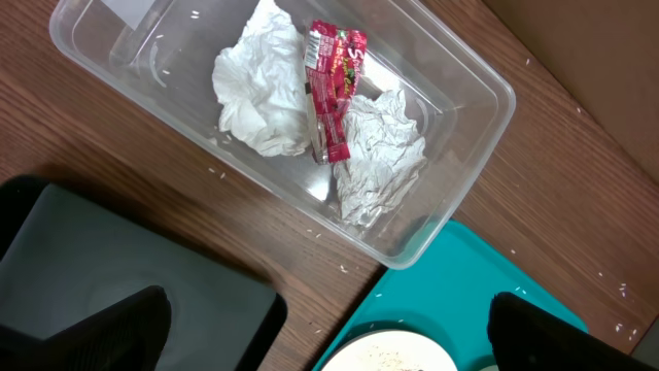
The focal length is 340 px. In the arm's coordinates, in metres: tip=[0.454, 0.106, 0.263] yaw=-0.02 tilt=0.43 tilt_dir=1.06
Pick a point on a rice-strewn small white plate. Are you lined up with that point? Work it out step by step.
Rice-strewn small white plate: pixel (389, 349)
Where the gripper would land: (275, 198)
Error right in the picture: about 0.132 m
Error up in the picture: about -0.178 m
Picture right, in the arm's axes = (cos(yaw), sin(yaw)) = (cos(-0.02), sin(-0.02)) = (1.000, -0.020)
Picture up, in the arm's axes = (-sin(yaw), cos(yaw)) = (0.020, 1.000)
Move = error right * picture right + error up * picture up = 0.132 * (1.000, -0.020) + (-0.178) * (0.020, 1.000) = (0.128, -0.181) m
New position = tip + move = (0.454, 0.106) + (0.128, -0.181) = (0.582, -0.075) m
Distance to move = sqrt(0.128^2 + (-0.181)^2) = 0.222 m
Lined up (within 0.02 m)? 0.222 >= 0.02, so no
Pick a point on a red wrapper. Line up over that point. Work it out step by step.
Red wrapper: pixel (335, 53)
Where the gripper would land: (275, 198)
Error right in the picture: about 0.055 m
Error up in the picture: about 0.145 m
Picture right, in the arm's axes = (cos(yaw), sin(yaw)) = (cos(-0.02), sin(-0.02)) = (1.000, -0.020)
Picture up, in the arm's axes = (-sin(yaw), cos(yaw)) = (0.020, 1.000)
Move = error right * picture right + error up * picture up = 0.055 * (1.000, -0.020) + 0.145 * (0.020, 1.000) = (0.058, 0.144) m
New position = tip + move = (0.454, 0.106) + (0.058, 0.144) = (0.512, 0.250) m
Distance to move = sqrt(0.058^2 + 0.144^2) = 0.155 m
Lined up before the move (within 0.02 m)? 0.155 >= 0.02, so no
